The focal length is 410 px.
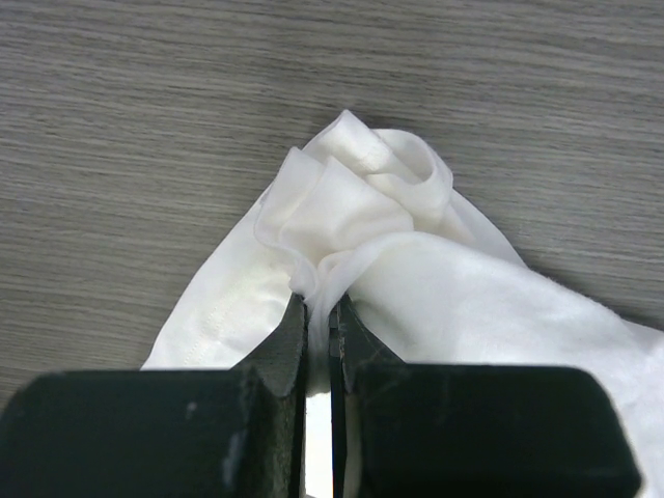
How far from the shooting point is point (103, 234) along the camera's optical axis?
0.578 ft

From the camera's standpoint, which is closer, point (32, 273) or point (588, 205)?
point (588, 205)

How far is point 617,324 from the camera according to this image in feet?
0.54

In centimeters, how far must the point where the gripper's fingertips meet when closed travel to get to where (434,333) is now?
4.4

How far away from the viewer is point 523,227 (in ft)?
0.53

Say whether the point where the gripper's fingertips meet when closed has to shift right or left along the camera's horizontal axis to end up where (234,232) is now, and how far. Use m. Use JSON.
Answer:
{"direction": "left", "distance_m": 0.036}

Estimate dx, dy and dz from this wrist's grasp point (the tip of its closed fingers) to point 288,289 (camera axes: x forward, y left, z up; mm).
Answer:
(15, 14, 3)

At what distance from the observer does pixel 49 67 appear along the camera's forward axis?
155 millimetres

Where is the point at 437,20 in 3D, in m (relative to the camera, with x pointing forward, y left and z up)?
(0.141, -0.036, 0.081)

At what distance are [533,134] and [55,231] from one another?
202mm

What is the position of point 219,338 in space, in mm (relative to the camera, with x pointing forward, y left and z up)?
(174, 49, -37)

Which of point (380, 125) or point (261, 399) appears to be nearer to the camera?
point (261, 399)

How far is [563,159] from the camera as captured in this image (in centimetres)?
15.3

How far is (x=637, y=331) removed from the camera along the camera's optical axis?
0.17 meters

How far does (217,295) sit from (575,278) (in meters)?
0.15

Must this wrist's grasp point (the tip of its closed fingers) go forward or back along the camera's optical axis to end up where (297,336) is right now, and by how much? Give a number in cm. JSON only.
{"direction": "back", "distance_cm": 4.9}

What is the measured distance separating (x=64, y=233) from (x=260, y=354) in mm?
138

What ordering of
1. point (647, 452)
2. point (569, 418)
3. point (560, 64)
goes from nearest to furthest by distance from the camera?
point (569, 418) < point (560, 64) < point (647, 452)

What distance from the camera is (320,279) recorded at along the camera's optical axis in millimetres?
139

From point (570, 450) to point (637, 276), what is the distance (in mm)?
172

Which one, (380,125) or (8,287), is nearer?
(380,125)

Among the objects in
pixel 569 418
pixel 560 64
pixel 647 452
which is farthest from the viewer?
pixel 647 452

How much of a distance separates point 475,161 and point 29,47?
0.576 ft

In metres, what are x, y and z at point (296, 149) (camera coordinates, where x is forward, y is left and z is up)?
(0.153, 0.014, 0.038)

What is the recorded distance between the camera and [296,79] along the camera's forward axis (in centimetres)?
15.1

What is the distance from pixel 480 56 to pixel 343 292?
0.10 metres

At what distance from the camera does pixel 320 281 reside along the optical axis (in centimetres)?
13.8
